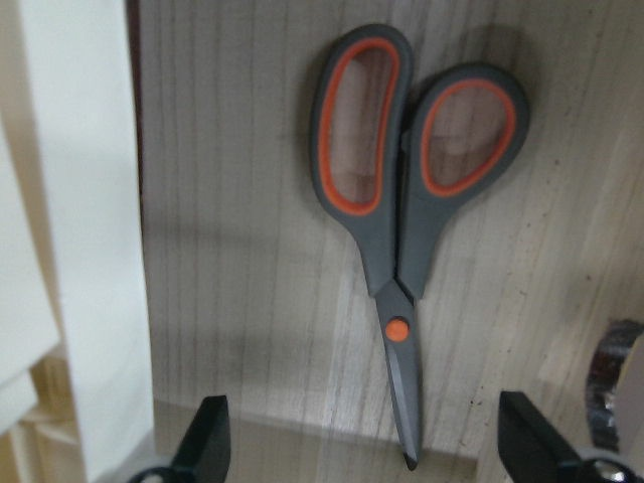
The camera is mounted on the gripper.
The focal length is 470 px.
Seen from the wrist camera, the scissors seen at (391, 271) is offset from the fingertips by 17 millimetres to the right.
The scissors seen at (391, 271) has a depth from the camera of 203 millimetres.
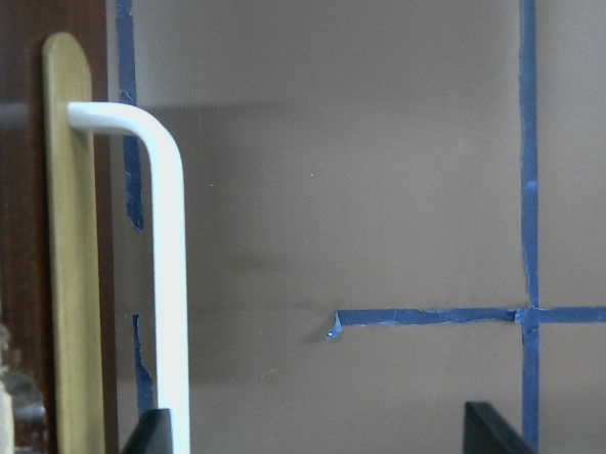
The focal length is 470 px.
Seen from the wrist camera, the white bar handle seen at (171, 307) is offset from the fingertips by 49 millimetres to the left.
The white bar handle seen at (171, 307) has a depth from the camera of 160 millimetres.
